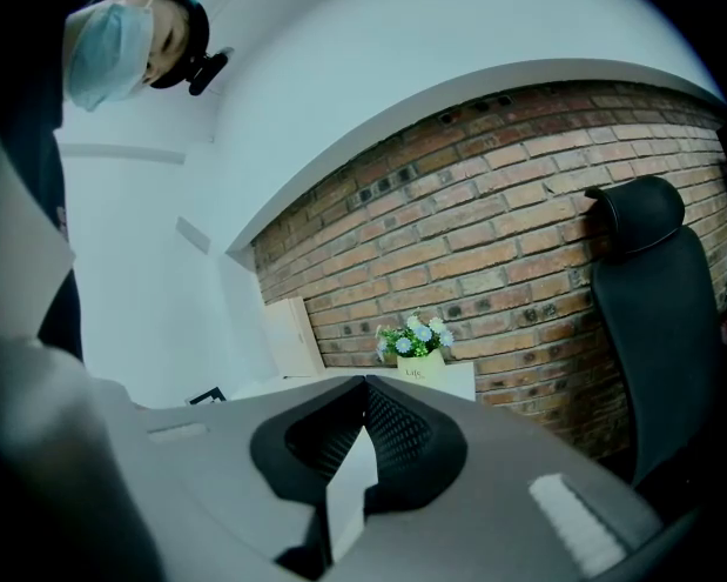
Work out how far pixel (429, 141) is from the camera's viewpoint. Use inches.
That's 15.5 in.
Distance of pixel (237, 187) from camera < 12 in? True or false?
false
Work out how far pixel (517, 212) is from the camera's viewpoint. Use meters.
About 0.326 m.
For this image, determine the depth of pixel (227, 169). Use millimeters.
Approximately 676 mm.
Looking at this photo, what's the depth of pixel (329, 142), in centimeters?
Estimated at 38.7 cm.
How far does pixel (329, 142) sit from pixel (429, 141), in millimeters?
It comes to 276 mm.
